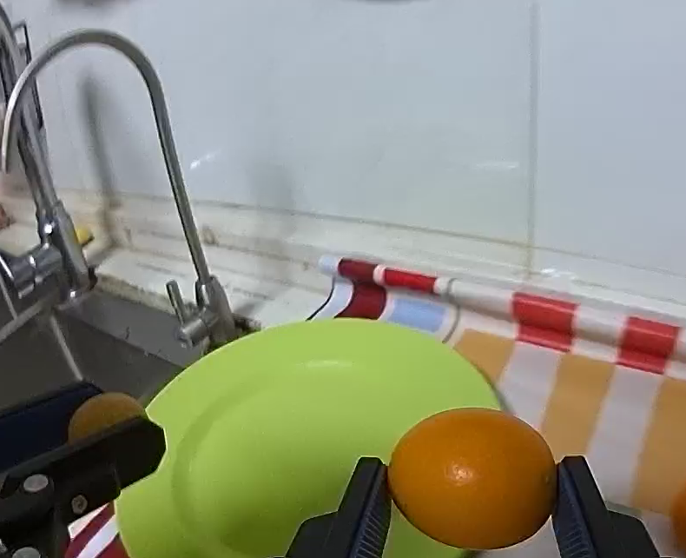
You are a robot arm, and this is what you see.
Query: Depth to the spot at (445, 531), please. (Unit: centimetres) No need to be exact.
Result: 10 centimetres
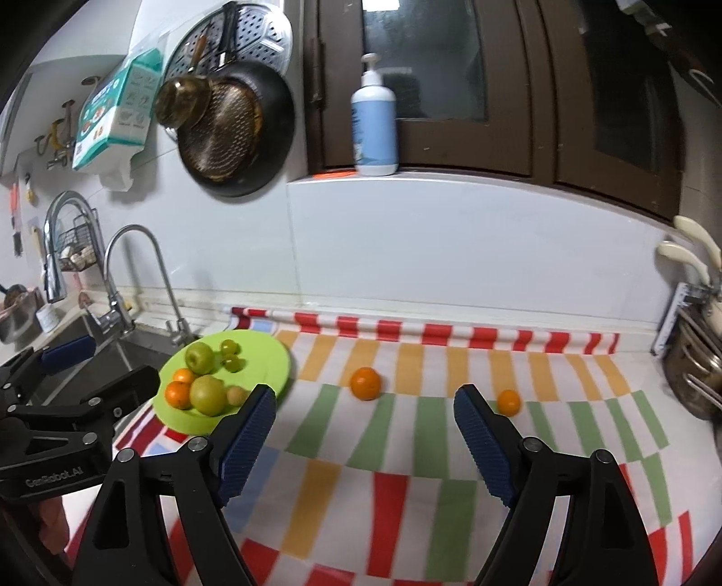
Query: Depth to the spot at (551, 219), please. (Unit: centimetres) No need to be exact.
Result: 31 centimetres
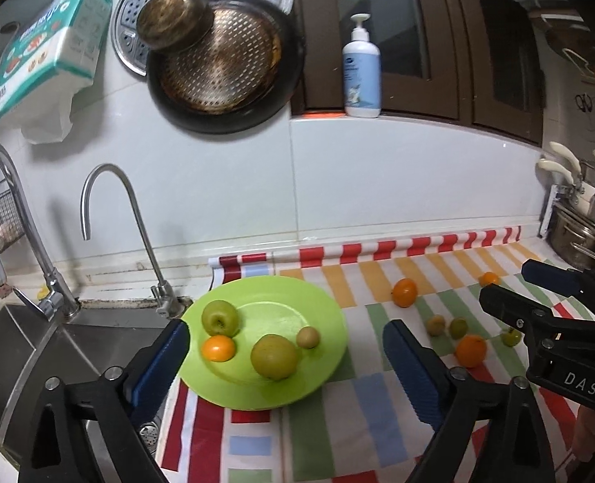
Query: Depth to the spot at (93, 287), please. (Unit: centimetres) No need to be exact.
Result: 41 centimetres
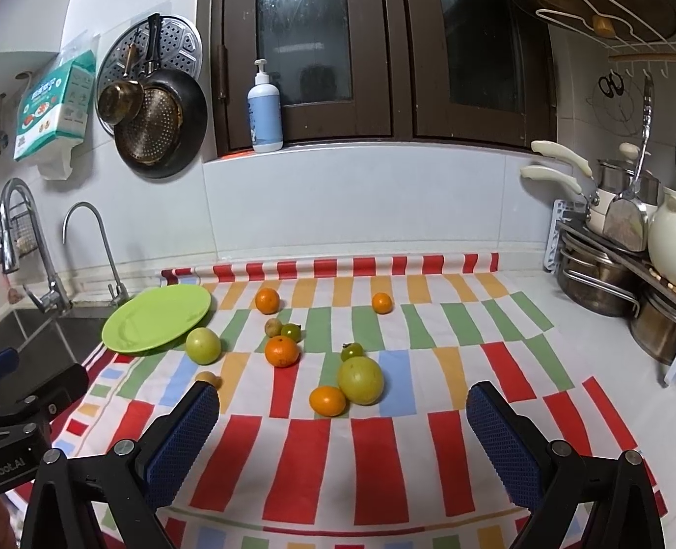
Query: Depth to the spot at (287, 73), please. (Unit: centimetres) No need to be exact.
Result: 52 centimetres
